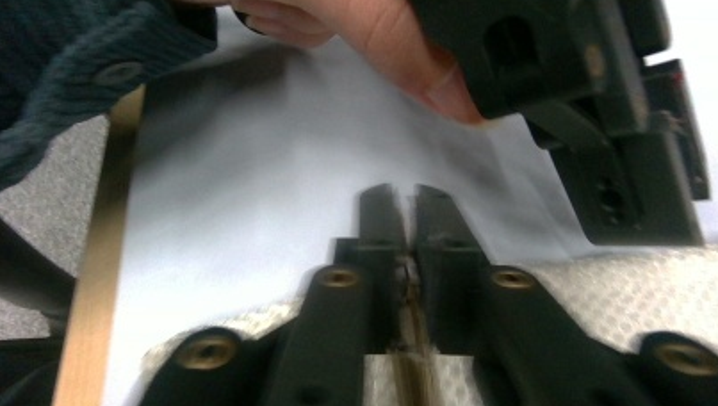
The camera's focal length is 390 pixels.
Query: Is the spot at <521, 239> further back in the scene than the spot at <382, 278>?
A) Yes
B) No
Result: A
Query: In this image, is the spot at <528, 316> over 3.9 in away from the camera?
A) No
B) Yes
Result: A
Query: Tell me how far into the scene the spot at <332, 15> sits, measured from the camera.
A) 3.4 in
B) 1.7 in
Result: A
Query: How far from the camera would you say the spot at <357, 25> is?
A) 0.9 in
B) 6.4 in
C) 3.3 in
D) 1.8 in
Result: C
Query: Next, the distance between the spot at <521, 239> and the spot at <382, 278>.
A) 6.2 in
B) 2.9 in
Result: B
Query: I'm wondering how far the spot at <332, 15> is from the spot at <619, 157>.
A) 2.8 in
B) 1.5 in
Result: A
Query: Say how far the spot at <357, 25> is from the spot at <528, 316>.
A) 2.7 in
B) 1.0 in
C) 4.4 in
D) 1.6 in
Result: A
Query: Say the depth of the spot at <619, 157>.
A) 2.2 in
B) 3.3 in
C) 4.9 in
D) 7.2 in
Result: B
